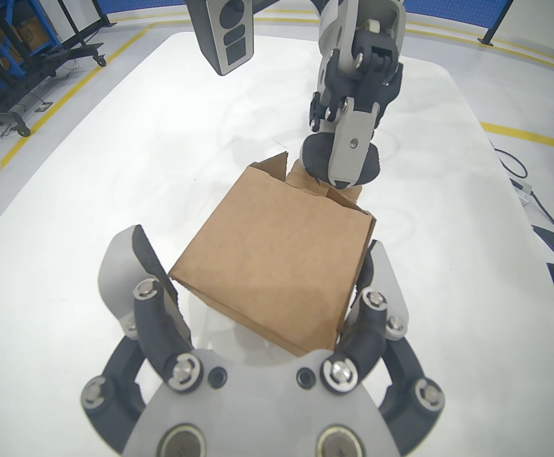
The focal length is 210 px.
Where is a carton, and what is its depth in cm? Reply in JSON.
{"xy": [277, 260], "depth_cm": 10.2}
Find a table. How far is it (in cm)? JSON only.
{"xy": [87, 151], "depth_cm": 25.4}
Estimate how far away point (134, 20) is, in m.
2.404
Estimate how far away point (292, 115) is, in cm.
29.1
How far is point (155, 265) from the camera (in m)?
0.093
